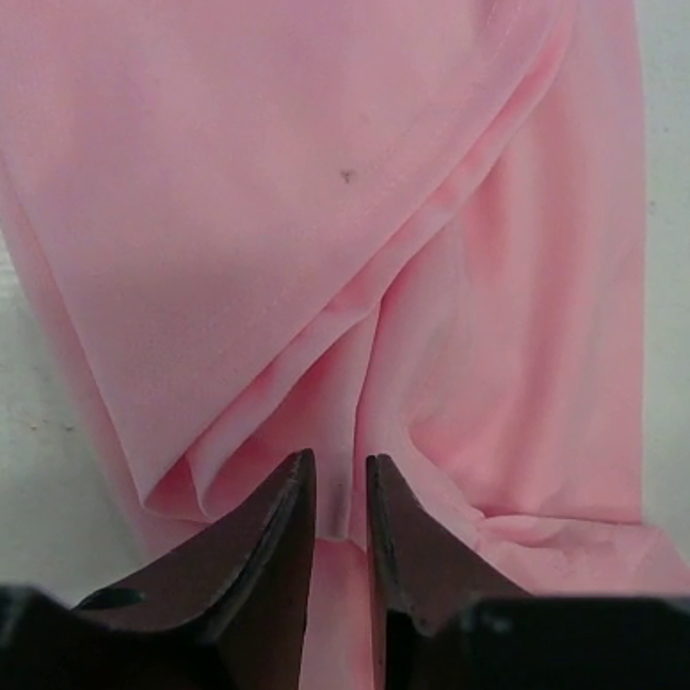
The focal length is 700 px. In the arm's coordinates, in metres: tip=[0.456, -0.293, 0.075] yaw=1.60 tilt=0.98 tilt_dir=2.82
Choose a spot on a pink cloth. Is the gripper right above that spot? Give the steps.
Pink cloth: at (317, 194)
Spot straight below the gripper: (264, 447)
Offset right in the picture ≈ 0.011 m
Offset up in the picture ≈ 0.070 m
Picture right, in the arm's axes = (cos(yaw), sin(yaw)) = (cos(1.60), sin(1.60)) = (-0.029, 1.000)
Picture up, in the arm's axes = (-sin(yaw), cos(yaw)) = (-1.000, -0.029)
Move = offset right × picture right + offset up × picture up = 0.011 × (-0.029, 1.000) + 0.070 × (-1.000, -0.029) = (-0.070, 0.009) m
Goal = tip + move = (0.456, -0.293) + (-0.070, 0.009) = (0.386, -0.284) m
Length of the move = √((-0.070)² + 0.009²) = 0.071 m
Lined up (within 0.02 m)? 0.071 ≥ 0.02, so no
